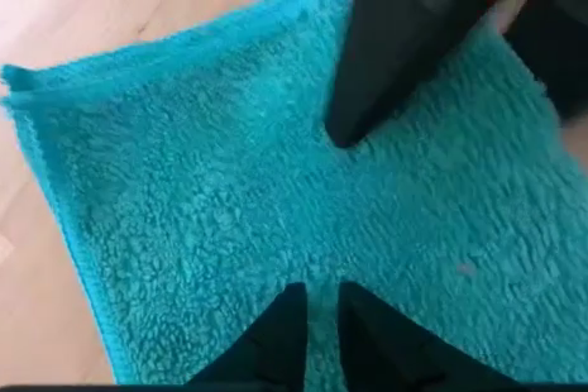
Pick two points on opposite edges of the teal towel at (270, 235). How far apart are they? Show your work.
Physical size: about 15.7 cm
Edges: (82, 284), (572, 159)
Apparent size = sqrt((572 - 82)^2 + (284 - 159)^2) = 506 px
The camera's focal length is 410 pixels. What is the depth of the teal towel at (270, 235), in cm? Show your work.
Distance = focal length * physical size / apparent size = 410 * 15.7 / 506 = 12.7 cm
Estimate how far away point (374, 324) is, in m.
0.077
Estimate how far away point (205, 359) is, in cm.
12.6
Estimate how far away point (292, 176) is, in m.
0.128
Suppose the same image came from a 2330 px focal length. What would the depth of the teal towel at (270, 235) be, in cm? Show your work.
Distance = focal length * physical size / apparent size = 2330 * 15.7 / 506 = 72.3 cm
